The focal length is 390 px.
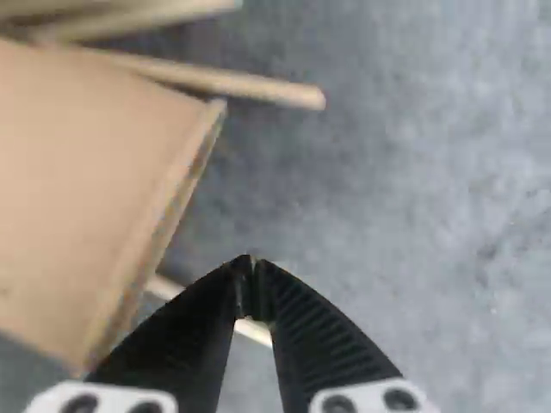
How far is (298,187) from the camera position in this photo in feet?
0.49

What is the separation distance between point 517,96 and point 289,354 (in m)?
0.14

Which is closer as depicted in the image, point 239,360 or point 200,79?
point 200,79

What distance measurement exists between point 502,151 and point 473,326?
0.08m

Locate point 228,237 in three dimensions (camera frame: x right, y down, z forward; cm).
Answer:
(-1.6, 1.3, 14.9)

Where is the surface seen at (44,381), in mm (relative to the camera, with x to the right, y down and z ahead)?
(-84, 67, 145)

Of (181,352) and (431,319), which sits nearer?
(181,352)

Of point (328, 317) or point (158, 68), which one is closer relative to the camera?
point (328, 317)

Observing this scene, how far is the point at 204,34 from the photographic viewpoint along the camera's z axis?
134 mm

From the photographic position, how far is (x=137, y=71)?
12.9 centimetres

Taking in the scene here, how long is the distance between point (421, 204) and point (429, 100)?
0.137 ft

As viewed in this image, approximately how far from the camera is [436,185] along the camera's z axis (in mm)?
162

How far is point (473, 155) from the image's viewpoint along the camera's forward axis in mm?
163

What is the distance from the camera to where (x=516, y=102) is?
0.532 ft

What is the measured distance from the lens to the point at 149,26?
130 millimetres

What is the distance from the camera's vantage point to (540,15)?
0.516 feet

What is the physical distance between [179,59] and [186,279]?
0.08 metres

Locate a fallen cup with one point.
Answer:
[85,198]
